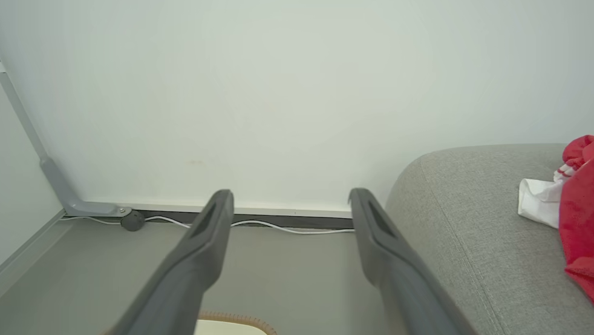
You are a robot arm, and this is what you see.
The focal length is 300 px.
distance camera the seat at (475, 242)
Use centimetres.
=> It's 29.2 cm away.
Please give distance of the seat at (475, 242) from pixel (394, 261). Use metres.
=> Estimated: 0.261 m.
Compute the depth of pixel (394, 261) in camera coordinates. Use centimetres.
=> The camera is 8.0 cm from pixel (394, 261).
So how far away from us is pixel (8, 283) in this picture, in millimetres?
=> I'd say 588 mm.
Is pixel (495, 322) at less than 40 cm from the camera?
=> Yes
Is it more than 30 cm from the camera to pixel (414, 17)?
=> Yes
